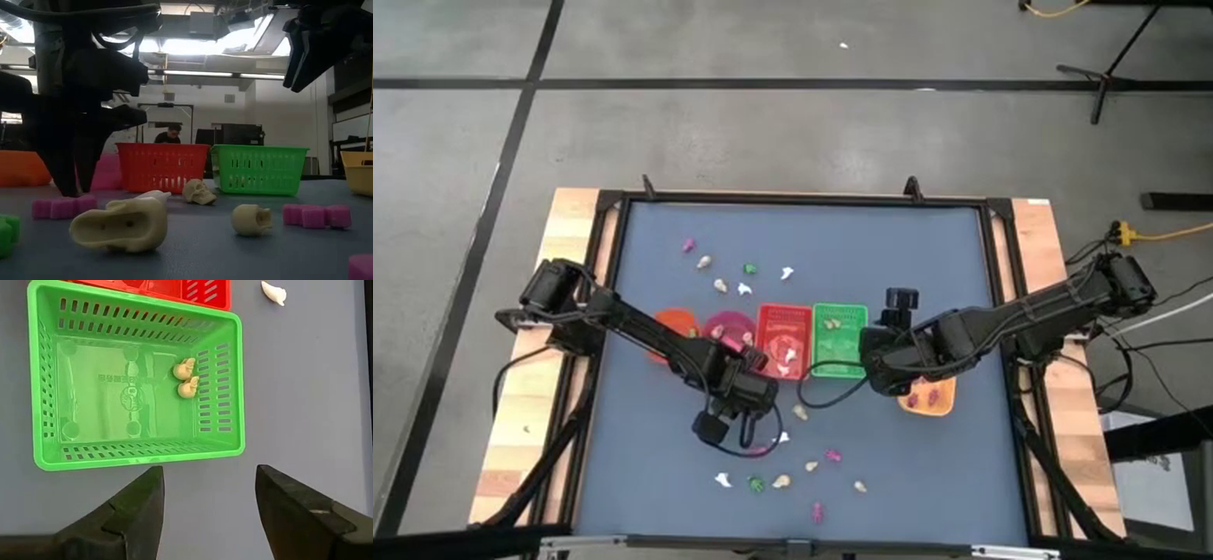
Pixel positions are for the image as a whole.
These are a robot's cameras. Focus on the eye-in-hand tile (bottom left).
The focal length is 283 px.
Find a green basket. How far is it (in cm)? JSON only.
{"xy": [133, 383], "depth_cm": 24.4}
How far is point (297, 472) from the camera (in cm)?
33.2
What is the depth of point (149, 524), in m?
0.079
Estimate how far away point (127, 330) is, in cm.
22.7
